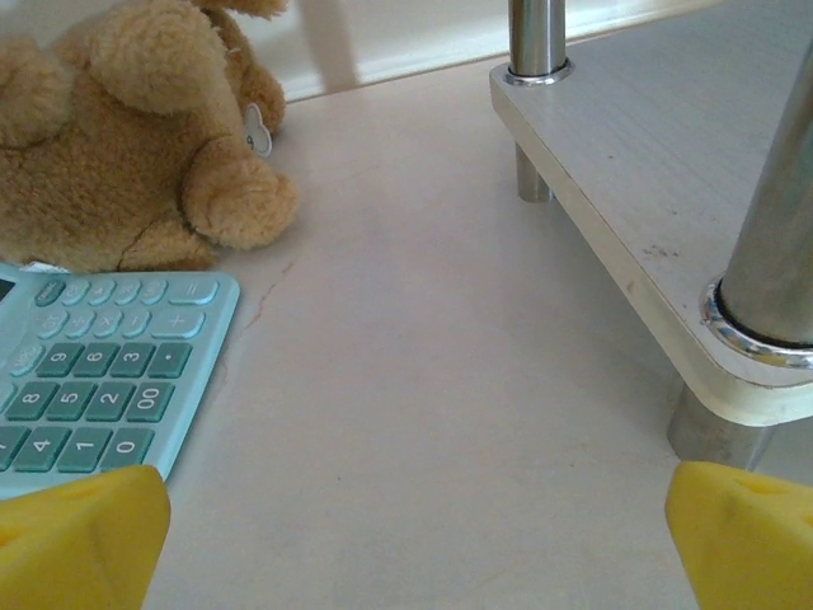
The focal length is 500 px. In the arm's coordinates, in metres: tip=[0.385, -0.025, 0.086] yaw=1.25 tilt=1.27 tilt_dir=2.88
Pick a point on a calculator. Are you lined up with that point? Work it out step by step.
Calculator: pixel (108, 355)
Spot straight below the gripper: (460, 608)
Gap right in the image ~ -0.147 m
Gap up in the image ~ 0.101 m
Image right, in the arm's axes = (cos(yaw), sin(yaw)) = (cos(1.25), sin(1.25)) = (0.315, 0.949)
Image up, in the arm's axes = (-sin(yaw), cos(yaw)) = (-0.949, 0.315)
Move = gap right * image right + gap up * image up = -0.147 * (0.315, 0.949) + 0.101 * (-0.949, 0.315) = (-0.142, -0.108) m
Target = tip + move = (0.385, -0.025) + (-0.142, -0.108) = (0.243, -0.133) m
Distance to move = sqrt((-0.142)**2 + (-0.108)**2) = 0.178 m
Lined up (within 0.02 m)? 0.178 >= 0.02, so no
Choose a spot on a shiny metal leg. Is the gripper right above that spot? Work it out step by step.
Shiny metal leg: pixel (701, 437)
Spot straight below the gripper: (460, 608)
Gap right in the image ~ 0.075 m
Gap up in the image ~ 0.034 m
Image right, in the arm's axes = (cos(yaw), sin(yaw)) = (cos(1.25), sin(1.25)) = (0.315, 0.949)
Image up, in the arm's axes = (-sin(yaw), cos(yaw)) = (-0.949, 0.315)
Move = gap right * image right + gap up * image up = 0.075 * (0.315, 0.949) + 0.034 * (-0.949, 0.315) = (-0.009, 0.082) m
Target = tip + move = (0.385, -0.025) + (-0.009, 0.082) = (0.376, 0.057) m
Distance to move = sqrt((-0.009)**2 + 0.082**2) = 0.082 m
Lined up (within 0.02 m)? 0.082 >= 0.02, so no
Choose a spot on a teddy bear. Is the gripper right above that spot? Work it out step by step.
Teddy bear: pixel (140, 121)
Spot straight below the gripper: (460, 608)
Gap right in the image ~ -0.131 m
Gap up in the image ~ 0.191 m
Image right, in the arm's axes = (cos(yaw), sin(yaw)) = (cos(1.25), sin(1.25)) = (0.315, 0.949)
Image up, in the arm's axes = (-sin(yaw), cos(yaw)) = (-0.949, 0.315)
Move = gap right * image right + gap up * image up = -0.131 * (0.315, 0.949) + 0.191 * (-0.949, 0.315) = (-0.223, -0.064) m
Target = tip + move = (0.385, -0.025) + (-0.223, -0.064) = (0.162, -0.089) m
Distance to move = sqrt((-0.223)**2 + (-0.064)**2) = 0.232 m
Lined up (within 0.02 m)? 0.232 >= 0.02, so no
